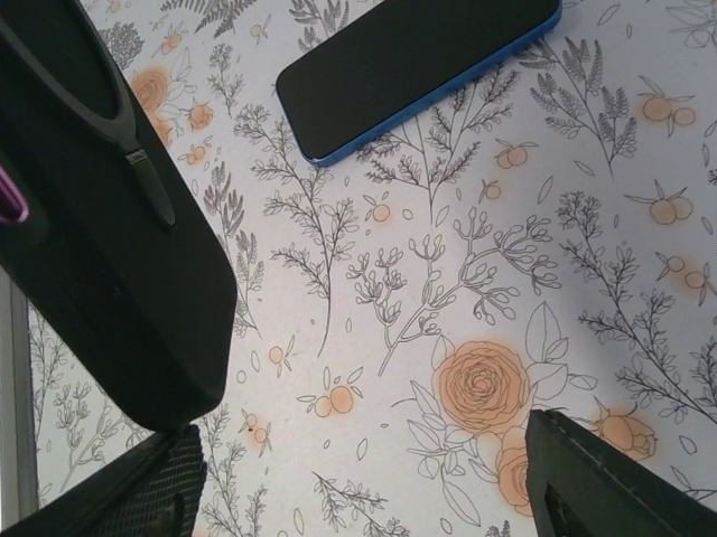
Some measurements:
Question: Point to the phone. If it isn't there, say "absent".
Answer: [418, 66]

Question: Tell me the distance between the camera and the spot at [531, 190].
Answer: 21.9 cm

